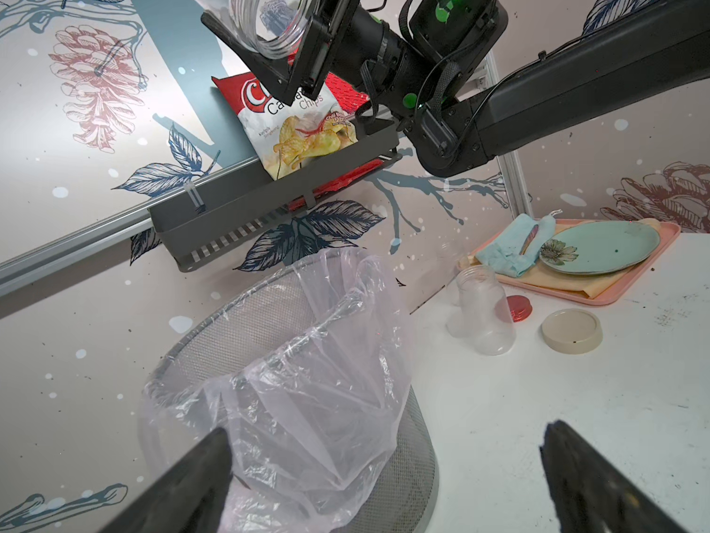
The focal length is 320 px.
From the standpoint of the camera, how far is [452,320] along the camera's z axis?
0.642m

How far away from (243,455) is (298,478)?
3.9cm

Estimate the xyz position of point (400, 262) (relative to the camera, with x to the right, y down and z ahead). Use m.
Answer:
(0.116, -0.011, 0.771)

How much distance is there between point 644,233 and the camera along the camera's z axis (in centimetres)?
55.2

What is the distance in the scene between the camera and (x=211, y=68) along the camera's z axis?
1.879ft

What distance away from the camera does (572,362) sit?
43.1 cm

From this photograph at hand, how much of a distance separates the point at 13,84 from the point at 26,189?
5.24 inches

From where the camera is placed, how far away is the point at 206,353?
34.6 cm

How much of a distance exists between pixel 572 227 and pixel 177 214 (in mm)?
790

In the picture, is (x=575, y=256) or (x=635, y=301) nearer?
(x=635, y=301)

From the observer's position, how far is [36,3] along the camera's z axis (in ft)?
1.565

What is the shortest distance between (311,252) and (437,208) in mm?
348

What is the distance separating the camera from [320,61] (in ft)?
0.891

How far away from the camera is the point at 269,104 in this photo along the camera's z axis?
0.537 metres

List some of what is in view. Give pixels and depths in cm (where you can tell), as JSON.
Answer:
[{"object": "beige lid", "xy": [572, 330], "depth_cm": 45.9}, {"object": "red lid", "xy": [515, 307]}, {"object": "held jar", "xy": [270, 19], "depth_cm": 26.5}]

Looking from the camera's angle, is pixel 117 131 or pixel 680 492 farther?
pixel 117 131

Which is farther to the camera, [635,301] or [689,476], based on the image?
[635,301]

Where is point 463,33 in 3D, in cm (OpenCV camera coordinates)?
(9.4, -18.7, 26.0)
